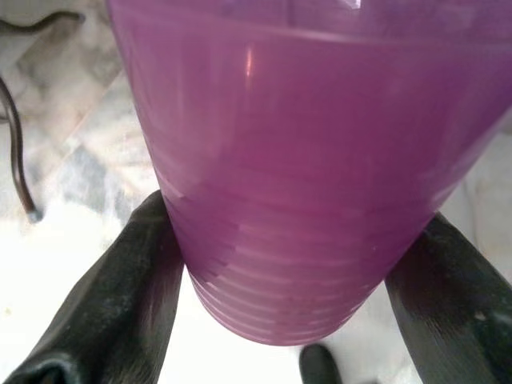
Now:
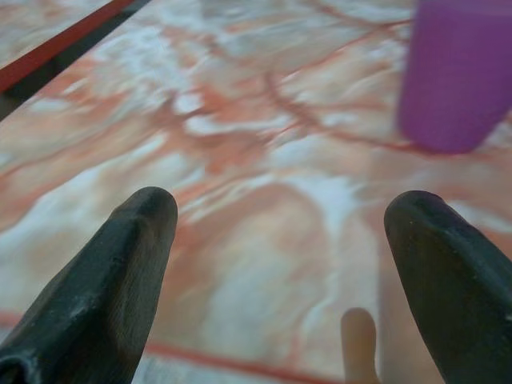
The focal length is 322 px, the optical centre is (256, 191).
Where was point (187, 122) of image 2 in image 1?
out of view
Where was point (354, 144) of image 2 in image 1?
out of view
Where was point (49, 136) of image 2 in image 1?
out of view
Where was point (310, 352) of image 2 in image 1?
out of view
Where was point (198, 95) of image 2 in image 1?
out of view
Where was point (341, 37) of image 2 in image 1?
out of view
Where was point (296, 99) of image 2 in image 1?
out of view
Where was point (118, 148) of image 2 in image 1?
out of view
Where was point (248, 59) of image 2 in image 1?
out of view
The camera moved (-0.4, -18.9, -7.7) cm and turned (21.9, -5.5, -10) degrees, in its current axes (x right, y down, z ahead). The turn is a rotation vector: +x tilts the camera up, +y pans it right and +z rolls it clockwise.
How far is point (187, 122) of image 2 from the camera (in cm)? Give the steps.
In image 1: out of view, so can't triangulate
Estimated depth: about 23.0 cm
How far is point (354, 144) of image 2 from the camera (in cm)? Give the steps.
In image 1: out of view, so can't triangulate
Estimated depth: about 20.6 cm
